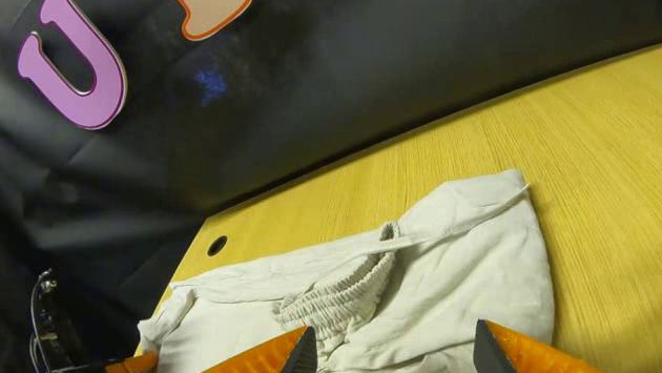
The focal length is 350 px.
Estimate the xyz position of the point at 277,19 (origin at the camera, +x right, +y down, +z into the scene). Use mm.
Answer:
(-85, -268, 429)

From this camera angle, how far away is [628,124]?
0.277 metres

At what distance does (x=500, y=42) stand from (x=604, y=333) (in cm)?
44.8

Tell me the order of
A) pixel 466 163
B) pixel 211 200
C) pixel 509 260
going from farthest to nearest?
pixel 211 200 > pixel 466 163 > pixel 509 260

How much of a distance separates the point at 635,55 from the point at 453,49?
0.330m

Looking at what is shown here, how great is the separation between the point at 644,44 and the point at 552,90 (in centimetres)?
22.7

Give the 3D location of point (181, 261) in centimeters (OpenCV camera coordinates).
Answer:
(-34.3, 18.5, 69.9)

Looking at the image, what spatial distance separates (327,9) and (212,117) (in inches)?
9.88

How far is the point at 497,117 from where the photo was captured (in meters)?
0.449

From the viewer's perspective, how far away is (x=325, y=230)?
48.1 cm

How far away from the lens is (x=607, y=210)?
22.8 cm

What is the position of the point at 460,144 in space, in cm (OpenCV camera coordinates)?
(18.1, -6.8, 45.0)

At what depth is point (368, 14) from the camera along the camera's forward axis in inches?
16.59

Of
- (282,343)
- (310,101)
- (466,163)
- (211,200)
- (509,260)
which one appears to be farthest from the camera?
(211,200)

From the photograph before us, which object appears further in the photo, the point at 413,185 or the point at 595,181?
the point at 413,185

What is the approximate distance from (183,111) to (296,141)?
7.70 inches

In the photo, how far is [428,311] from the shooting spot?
0.223 m

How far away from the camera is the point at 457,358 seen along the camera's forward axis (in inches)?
7.37

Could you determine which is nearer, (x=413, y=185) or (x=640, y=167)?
(x=640, y=167)

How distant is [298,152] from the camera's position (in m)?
0.566

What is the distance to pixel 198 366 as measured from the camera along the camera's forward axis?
35.2cm

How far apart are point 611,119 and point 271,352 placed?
17.28 inches

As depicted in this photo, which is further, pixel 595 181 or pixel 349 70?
pixel 349 70
